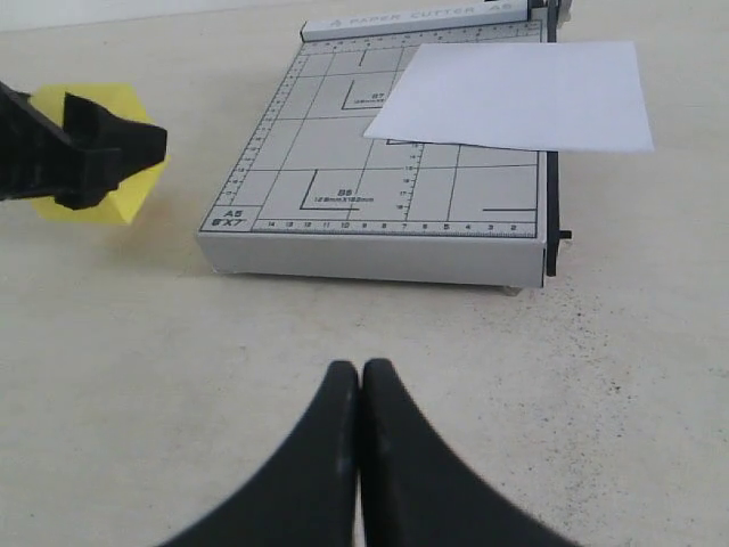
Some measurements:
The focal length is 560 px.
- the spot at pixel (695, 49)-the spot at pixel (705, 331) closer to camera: the spot at pixel (705, 331)
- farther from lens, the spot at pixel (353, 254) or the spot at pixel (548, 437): the spot at pixel (353, 254)
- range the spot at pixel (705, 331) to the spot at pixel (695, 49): 23.0 cm
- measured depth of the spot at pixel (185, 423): 26.4 cm
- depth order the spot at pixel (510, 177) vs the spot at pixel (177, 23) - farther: the spot at pixel (177, 23)
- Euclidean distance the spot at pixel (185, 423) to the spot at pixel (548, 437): 16.2 cm
